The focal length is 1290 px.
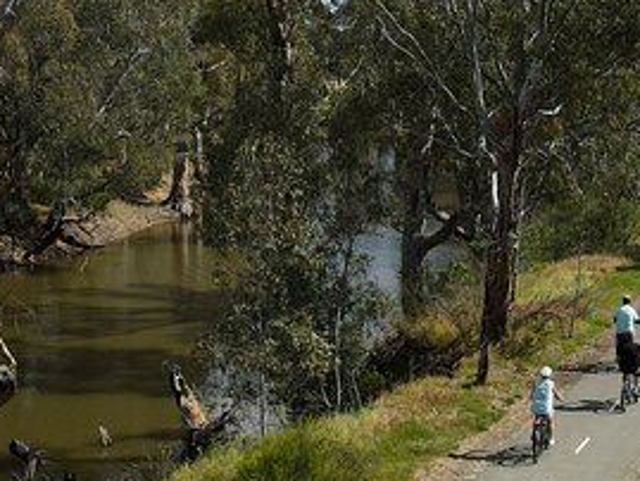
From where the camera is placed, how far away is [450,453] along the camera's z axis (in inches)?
909

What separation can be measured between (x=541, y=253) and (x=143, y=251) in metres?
25.9

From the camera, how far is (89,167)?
201 ft

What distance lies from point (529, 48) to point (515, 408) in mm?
8751

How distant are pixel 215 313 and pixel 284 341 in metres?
19.9

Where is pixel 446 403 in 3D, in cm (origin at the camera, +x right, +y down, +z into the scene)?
(250, 327, 2628)

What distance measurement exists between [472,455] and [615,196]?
2259 centimetres

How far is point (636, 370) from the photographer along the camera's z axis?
26086 mm

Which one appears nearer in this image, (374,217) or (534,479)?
(534,479)

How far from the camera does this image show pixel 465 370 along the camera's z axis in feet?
97.3

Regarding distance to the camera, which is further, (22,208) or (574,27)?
(22,208)

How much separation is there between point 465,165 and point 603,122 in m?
4.31

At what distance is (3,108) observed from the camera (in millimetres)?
60356

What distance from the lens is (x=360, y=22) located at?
1530 inches

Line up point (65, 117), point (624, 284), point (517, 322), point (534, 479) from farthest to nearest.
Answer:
point (65, 117)
point (624, 284)
point (517, 322)
point (534, 479)

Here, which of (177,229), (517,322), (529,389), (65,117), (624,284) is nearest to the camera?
(529,389)

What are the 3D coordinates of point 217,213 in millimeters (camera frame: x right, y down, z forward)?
(-2423, -646, 30533)

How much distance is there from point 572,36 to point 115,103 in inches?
1350

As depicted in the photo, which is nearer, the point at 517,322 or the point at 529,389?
the point at 529,389

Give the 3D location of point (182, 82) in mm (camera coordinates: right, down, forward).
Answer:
(-6951, -7950, 64990)

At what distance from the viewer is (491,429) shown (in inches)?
972

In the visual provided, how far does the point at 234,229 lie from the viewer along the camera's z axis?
1151 inches

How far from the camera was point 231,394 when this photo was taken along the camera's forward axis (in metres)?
29.8
